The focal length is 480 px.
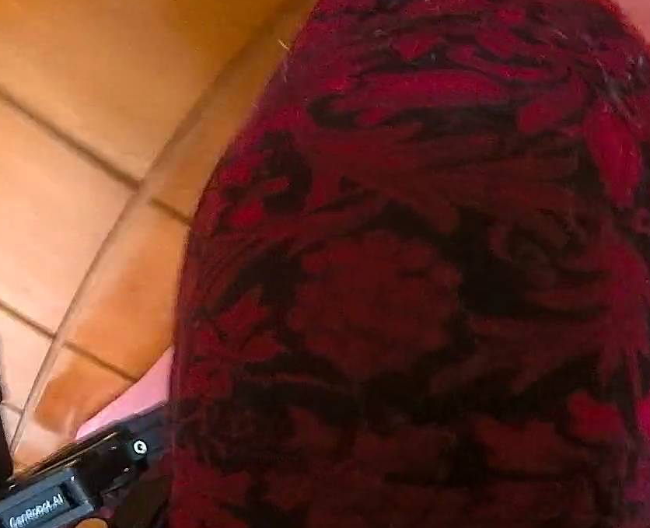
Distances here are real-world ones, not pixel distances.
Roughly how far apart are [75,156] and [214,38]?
21.8 cm

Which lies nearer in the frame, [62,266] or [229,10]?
[229,10]

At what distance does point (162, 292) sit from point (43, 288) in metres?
0.198

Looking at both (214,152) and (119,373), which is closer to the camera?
(214,152)

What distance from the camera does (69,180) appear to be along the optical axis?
52.4cm

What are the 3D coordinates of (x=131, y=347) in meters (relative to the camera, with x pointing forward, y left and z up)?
(0.731, 0.317, -0.129)

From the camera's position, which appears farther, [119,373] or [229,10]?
[119,373]

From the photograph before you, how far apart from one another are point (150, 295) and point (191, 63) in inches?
13.60

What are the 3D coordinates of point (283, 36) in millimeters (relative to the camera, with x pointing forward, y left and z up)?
(431, 44, 222)

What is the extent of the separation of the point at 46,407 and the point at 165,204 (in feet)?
1.940

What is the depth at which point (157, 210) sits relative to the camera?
563 millimetres

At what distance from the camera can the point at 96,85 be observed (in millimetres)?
444

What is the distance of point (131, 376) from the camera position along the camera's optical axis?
2.540ft

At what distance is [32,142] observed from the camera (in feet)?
1.569

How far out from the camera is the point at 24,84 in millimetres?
423

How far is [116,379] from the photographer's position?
2.561 ft

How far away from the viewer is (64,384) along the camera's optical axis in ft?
2.558

